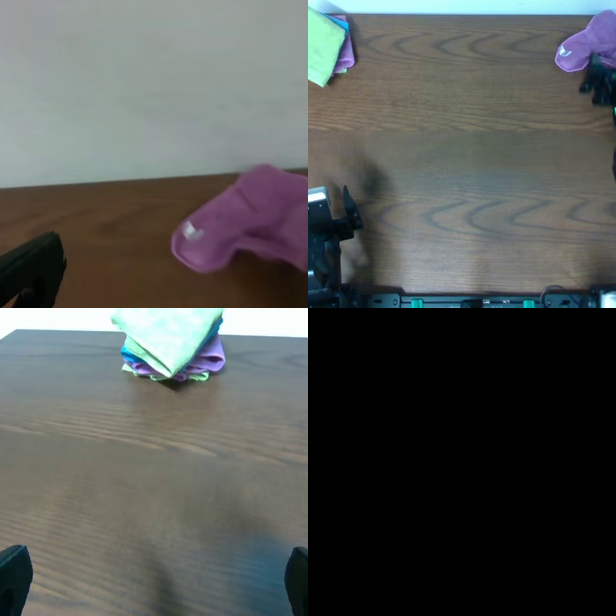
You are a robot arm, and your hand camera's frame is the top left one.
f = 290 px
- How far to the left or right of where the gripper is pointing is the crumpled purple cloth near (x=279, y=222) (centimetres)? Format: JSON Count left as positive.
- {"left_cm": -11.4}
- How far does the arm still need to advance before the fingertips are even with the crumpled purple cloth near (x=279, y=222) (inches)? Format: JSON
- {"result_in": 9.9}
